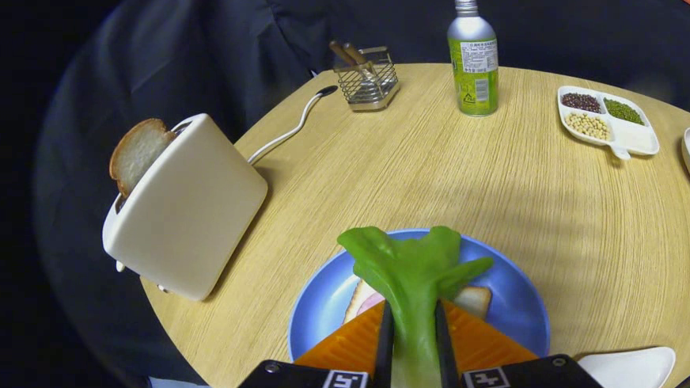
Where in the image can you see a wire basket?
(366, 79)

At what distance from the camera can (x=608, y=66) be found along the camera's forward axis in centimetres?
25.2

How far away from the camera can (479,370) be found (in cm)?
5.6

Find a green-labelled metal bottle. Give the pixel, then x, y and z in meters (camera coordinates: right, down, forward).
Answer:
[472, 59], at (0.143, -0.192, 0.249)

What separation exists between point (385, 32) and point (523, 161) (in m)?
0.64

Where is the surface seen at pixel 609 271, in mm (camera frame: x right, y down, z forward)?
(221, 79, 125)

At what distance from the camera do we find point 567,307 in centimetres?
13.0

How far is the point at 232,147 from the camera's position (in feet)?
1.02

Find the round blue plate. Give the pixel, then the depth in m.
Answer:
(523, 308), 0.135 m

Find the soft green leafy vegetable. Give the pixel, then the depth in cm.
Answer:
(411, 286), 14.0 cm

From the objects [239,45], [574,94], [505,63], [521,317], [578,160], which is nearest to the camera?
[521,317]

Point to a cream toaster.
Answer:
(186, 210)

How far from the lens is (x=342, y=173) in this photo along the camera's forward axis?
1.163 feet

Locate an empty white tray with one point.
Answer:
(630, 374)

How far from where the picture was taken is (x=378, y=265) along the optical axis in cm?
15.3

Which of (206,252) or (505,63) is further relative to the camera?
(505,63)

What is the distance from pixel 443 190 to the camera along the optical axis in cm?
26.7

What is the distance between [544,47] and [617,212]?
0.46 m

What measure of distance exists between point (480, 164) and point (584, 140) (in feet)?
0.50

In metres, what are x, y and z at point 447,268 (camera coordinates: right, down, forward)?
(0.064, 0.055, 0.151)

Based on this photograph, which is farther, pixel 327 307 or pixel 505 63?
pixel 505 63

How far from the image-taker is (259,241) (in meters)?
0.33

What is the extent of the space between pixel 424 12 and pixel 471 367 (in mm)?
736
